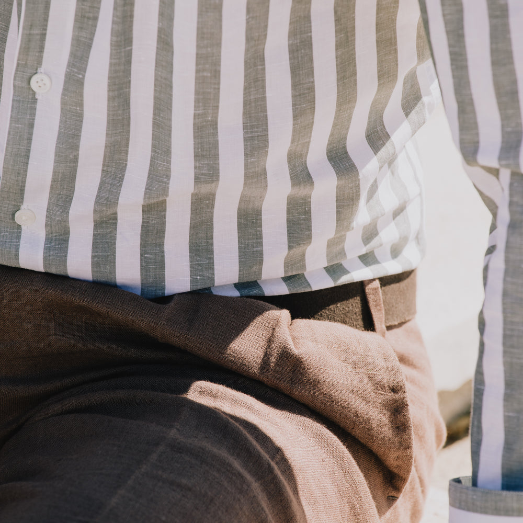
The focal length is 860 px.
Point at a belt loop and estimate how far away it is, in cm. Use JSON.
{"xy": [375, 305], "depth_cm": 61.0}
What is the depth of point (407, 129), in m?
0.597
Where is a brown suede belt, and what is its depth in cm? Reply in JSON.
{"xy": [354, 302], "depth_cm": 60.7}
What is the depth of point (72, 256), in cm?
56.1
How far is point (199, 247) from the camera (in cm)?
57.7
